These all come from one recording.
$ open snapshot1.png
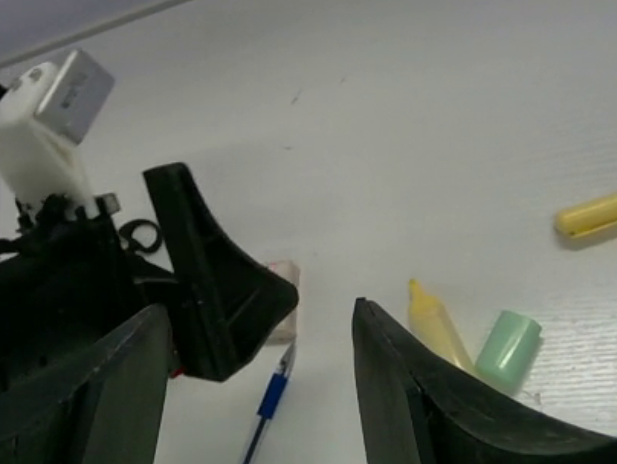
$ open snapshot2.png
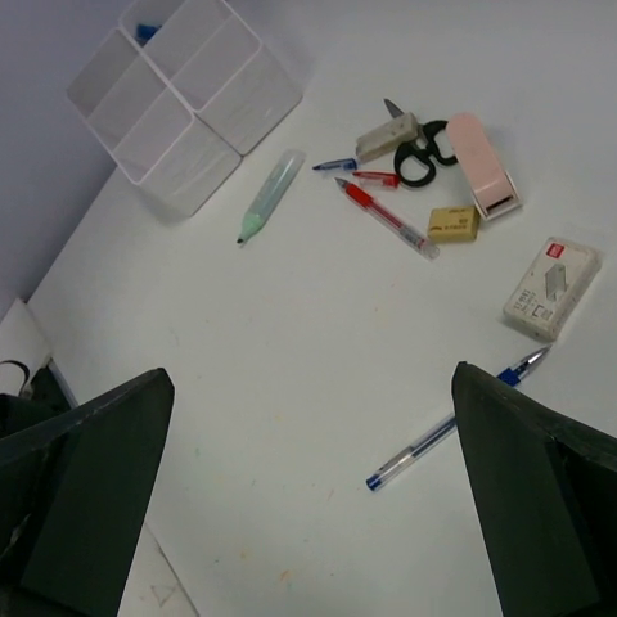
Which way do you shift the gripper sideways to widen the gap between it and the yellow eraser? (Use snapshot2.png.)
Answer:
Left
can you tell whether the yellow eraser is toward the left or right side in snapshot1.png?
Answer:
Right
